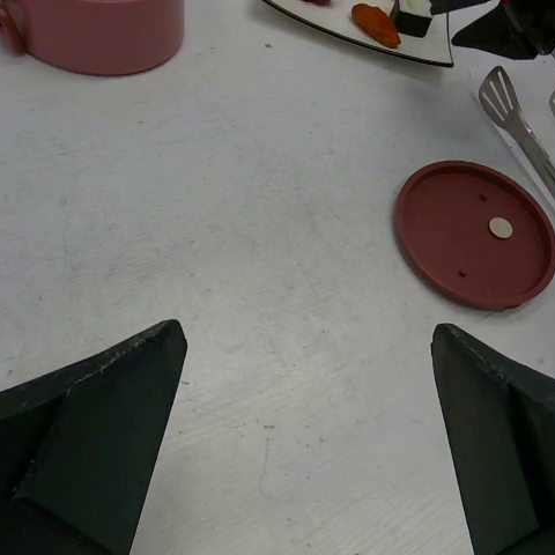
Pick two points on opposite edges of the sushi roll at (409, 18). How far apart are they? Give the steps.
Physical span ≈ 4.2 cm
Edges: (392, 18), (431, 18)
Span in pixels = 431 − 392 = 39 px
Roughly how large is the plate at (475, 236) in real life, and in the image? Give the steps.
Physical span ≈ 14.3 cm
Edges: (406, 181), (544, 288)
Span in pixels = √((544 − 406)² + (288 − 181)²) = 175 px
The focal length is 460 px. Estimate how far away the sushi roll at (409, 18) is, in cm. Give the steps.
Distance = focal length × physical span ÷ span in pixels = 460 × 4.2 ÷ 39 = 49.5 cm
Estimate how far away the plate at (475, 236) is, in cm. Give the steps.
Distance = focal length × physical span ÷ span in pixels = 460 × 14.3 ÷ 175 = 37.6 cm
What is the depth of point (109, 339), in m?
0.273
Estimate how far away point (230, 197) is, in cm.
34.5
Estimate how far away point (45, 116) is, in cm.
33.3
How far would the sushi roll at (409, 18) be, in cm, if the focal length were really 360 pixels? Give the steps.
Distance = focal length × physical span ÷ span in pixels = 360 × 4.2 ÷ 39 = 38.8 cm
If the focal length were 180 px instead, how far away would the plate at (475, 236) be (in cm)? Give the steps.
Distance = focal length × physical span ÷ span in pixels = 180 × 14.3 ÷ 175 = 14.7 cm
